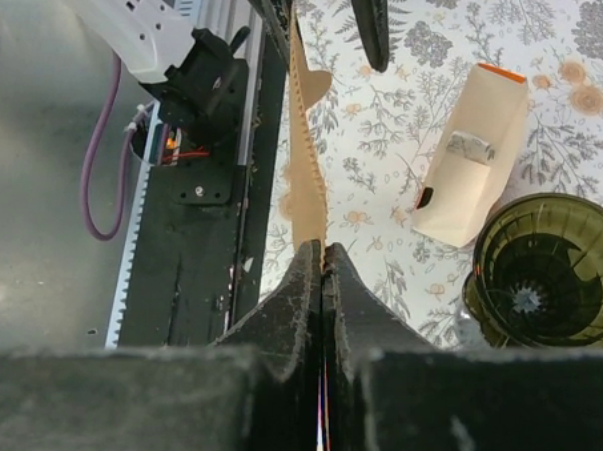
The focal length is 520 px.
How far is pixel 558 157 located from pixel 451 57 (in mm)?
177

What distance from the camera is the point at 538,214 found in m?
0.342

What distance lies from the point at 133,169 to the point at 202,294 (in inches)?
7.23

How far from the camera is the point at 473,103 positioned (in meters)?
0.506

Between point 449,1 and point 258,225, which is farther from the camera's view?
point 449,1

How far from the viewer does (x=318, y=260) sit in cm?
12.8

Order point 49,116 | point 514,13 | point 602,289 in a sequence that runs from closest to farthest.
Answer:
point 602,289, point 514,13, point 49,116

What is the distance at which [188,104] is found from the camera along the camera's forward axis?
50.2 cm

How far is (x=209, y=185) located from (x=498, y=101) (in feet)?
1.057

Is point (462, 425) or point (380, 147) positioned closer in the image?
point (462, 425)

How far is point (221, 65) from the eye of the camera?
518 mm

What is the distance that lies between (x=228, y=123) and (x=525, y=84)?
32.5 centimetres

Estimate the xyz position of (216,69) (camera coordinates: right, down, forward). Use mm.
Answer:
(-84, -154, 512)

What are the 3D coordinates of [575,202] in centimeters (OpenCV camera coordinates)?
(17.8, -1.5, 32.9)

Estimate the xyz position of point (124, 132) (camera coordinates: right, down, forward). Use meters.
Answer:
(-0.218, -0.116, 0.650)

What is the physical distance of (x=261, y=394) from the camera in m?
0.042

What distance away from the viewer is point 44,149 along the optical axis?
66.1 centimetres

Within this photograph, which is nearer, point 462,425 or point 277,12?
point 462,425

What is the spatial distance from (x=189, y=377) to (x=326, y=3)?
0.717m

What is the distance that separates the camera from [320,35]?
66.2 cm

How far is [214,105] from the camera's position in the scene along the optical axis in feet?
1.691

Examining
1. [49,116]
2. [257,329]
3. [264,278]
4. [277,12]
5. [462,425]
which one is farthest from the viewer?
[49,116]

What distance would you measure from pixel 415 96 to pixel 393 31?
0.104m
